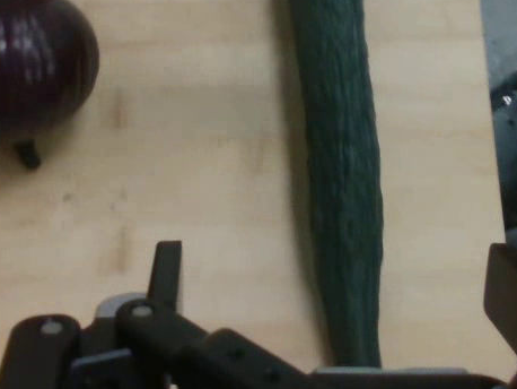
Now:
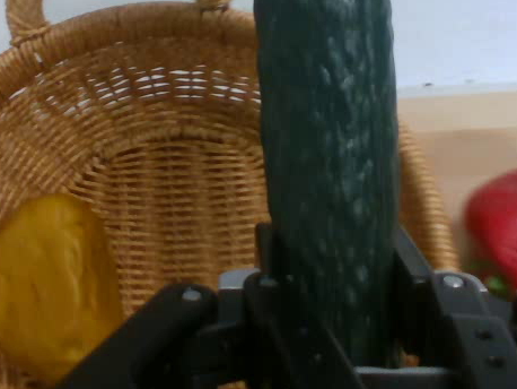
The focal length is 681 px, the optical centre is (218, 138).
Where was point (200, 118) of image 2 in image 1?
out of view
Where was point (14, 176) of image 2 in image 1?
out of view
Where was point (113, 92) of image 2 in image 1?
out of view
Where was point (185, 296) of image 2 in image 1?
on the gripper
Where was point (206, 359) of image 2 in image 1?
moved
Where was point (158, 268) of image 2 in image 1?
out of view
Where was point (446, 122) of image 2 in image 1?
out of view
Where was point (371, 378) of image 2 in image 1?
on the gripper
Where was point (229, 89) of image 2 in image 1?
out of view
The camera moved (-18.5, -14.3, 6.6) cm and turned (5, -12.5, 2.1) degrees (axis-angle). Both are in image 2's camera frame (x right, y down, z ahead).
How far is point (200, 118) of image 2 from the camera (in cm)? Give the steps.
Match in image 1: out of view, so can't triangulate
Estimated depth ≈ 37.3 cm
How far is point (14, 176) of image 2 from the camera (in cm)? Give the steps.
Match in image 1: out of view, so can't triangulate
Estimated depth ≈ 36.7 cm
